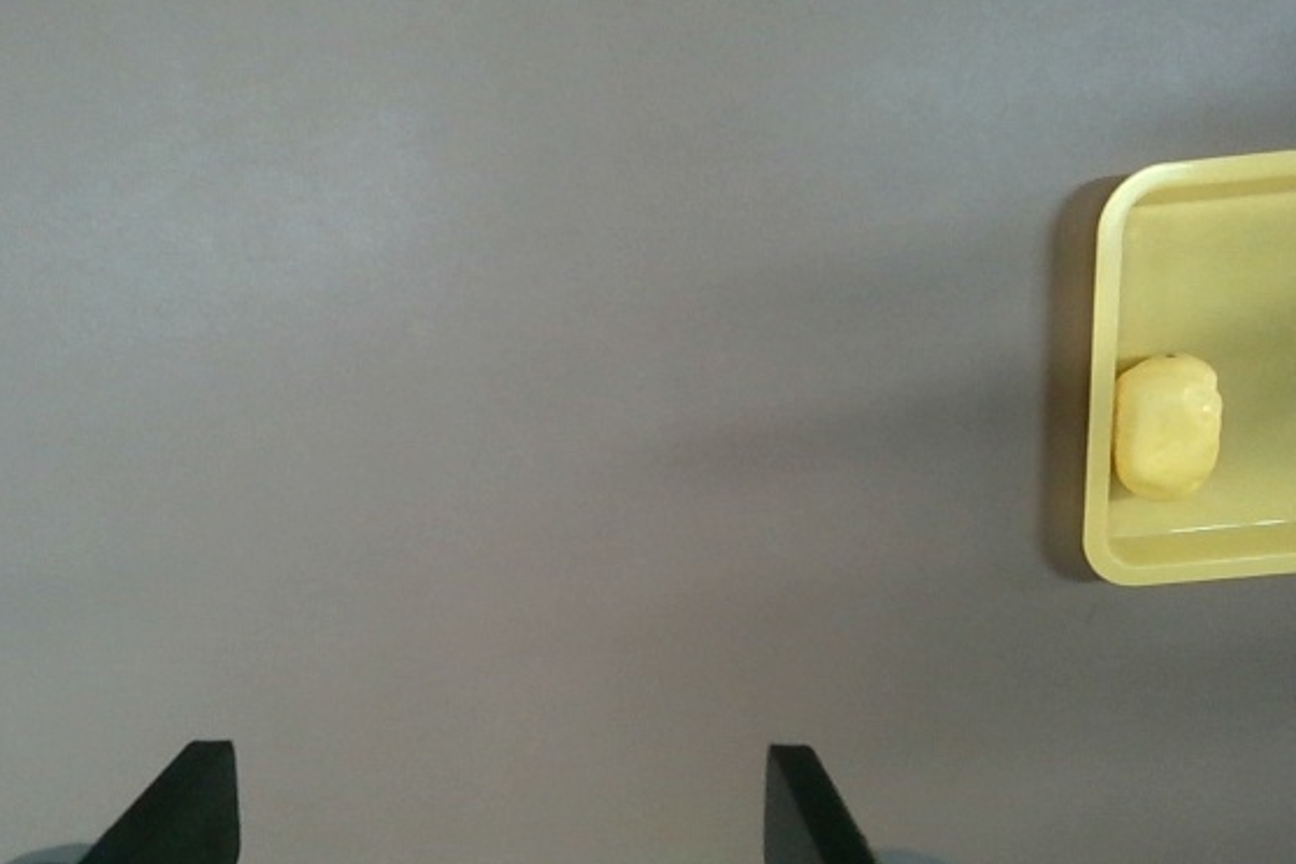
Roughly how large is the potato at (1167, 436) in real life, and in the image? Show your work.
True span ≈ 8.7 cm
Opposite edges: (1167, 356), (1167, 498)
Span in the image = 498 - 356 = 142 px
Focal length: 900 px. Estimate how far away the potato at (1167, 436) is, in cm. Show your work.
Distance from the camera = focal length × true span / span in the image = 900 × 8.7 / 142 = 55.1 cm
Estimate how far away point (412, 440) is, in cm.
58.6
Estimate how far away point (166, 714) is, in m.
0.64
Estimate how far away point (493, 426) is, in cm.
58.3
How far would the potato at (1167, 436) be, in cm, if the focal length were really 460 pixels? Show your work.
Distance from the camera = focal length × true span / span in the image = 460 × 8.7 / 142 = 28.2 cm
